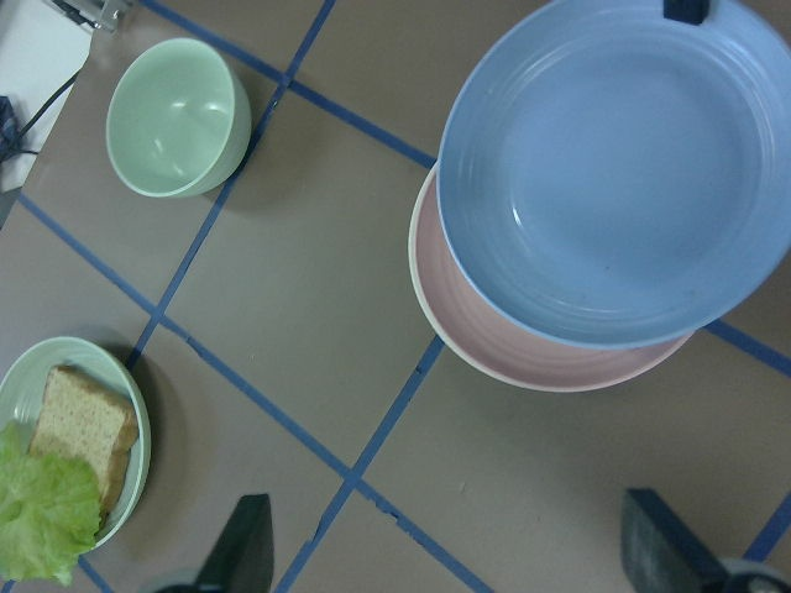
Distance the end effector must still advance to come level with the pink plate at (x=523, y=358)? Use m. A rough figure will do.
0.22 m forward.

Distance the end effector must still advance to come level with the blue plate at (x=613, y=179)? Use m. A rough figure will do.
0.20 m forward.

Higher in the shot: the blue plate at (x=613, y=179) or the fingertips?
In the shot, the blue plate at (x=613, y=179) appears higher than the fingertips.

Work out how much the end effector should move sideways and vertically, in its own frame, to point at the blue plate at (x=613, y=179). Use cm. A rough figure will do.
The in-plane displacement from the gripper axis to the blue plate at (x=613, y=179) amounts to 12 cm right and 11 cm up.

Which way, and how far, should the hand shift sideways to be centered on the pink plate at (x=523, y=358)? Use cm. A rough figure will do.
7 cm right.

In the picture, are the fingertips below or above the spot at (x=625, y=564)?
In the picture, the fingertips are above the spot at (x=625, y=564).

